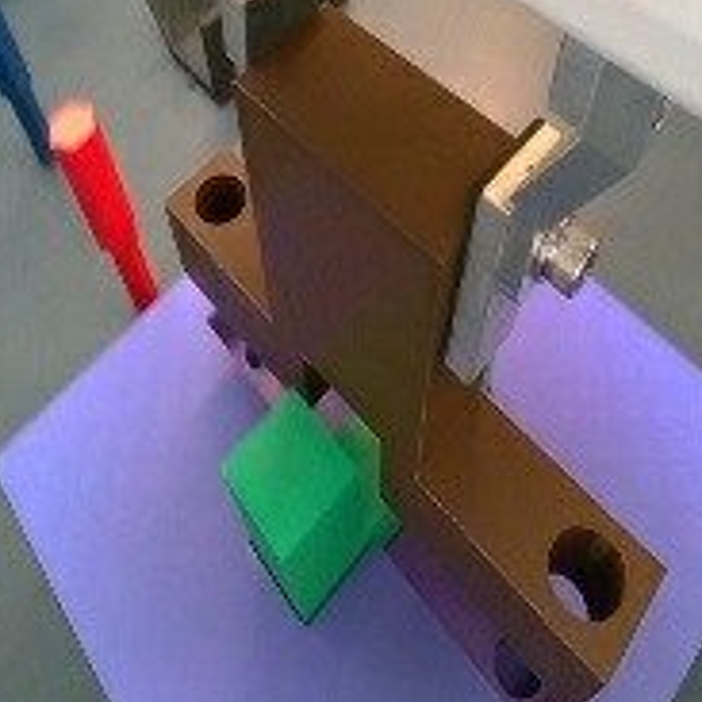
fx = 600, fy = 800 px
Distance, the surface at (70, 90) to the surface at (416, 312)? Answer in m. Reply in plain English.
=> The vector from the surface at (70, 90) to the surface at (416, 312) has a length of 0.390 m.
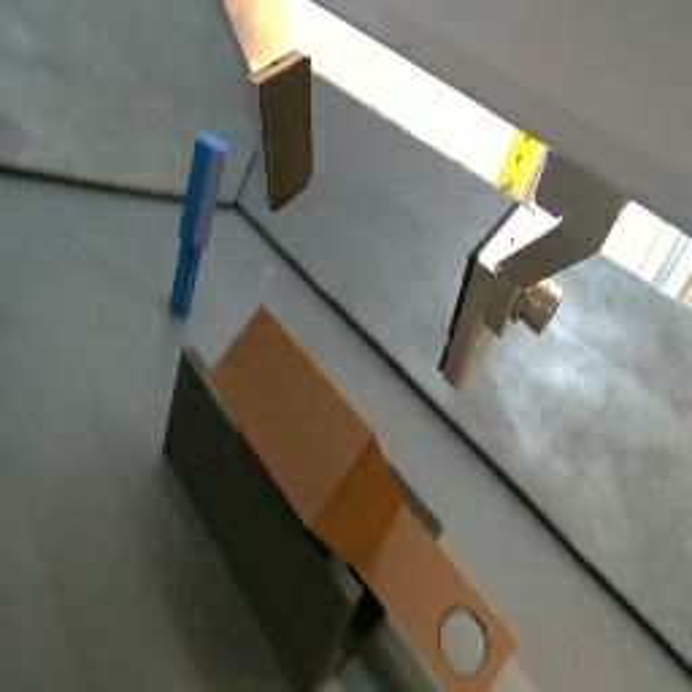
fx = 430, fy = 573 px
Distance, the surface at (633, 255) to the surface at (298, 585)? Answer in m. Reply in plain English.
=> The vector from the surface at (633, 255) to the surface at (298, 585) has a length of 0.459 m.
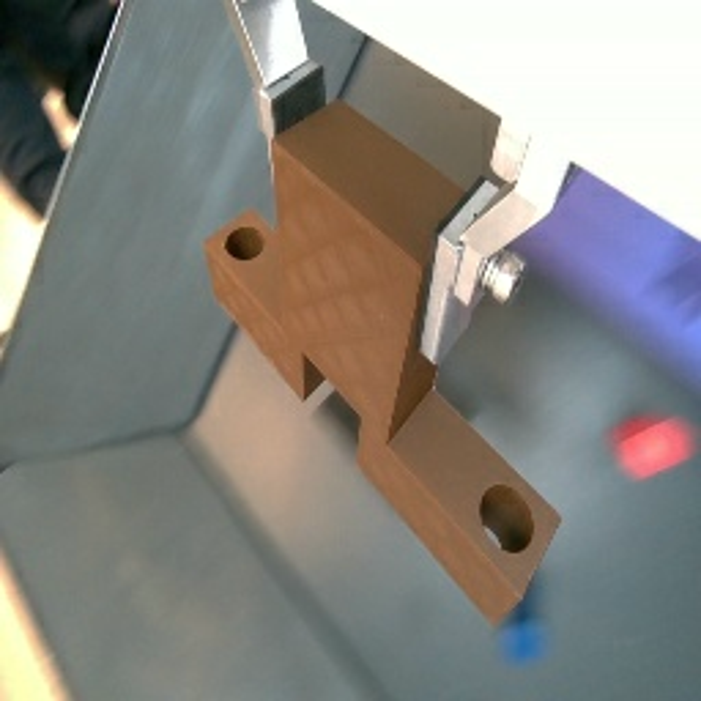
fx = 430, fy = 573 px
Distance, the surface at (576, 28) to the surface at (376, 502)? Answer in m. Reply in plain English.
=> The vector from the surface at (576, 28) to the surface at (376, 502) has a length of 0.410 m.
